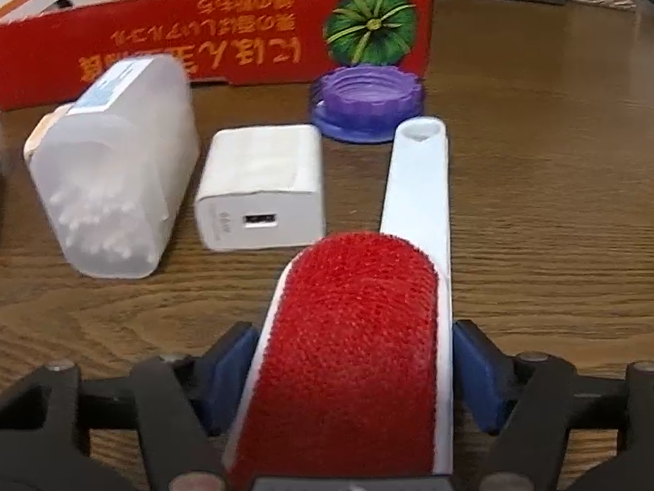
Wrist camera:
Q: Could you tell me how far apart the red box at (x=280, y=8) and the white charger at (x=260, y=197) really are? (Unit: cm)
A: 15.9
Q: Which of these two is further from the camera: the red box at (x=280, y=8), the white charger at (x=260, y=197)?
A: red box
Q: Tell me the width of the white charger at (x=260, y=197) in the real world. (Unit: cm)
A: 4.9
